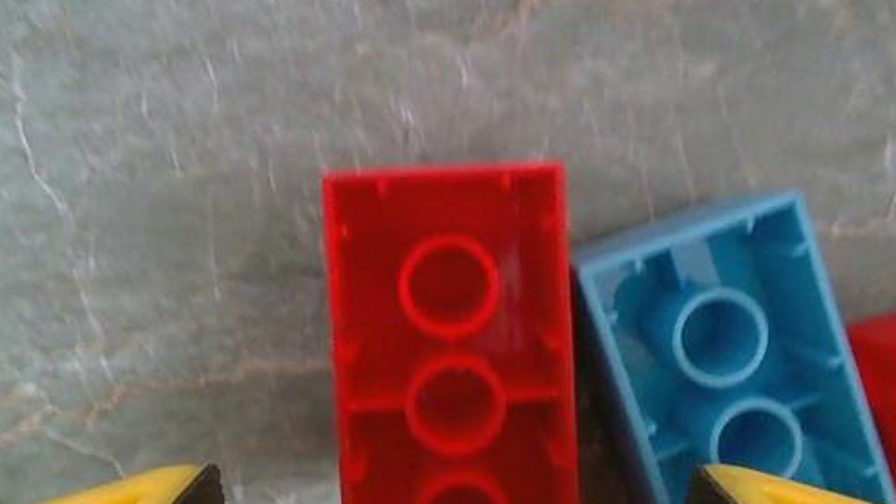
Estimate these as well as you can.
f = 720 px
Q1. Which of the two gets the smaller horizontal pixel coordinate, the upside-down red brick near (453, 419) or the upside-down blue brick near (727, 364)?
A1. The upside-down red brick

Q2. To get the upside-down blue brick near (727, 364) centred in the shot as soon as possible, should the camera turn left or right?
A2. Right

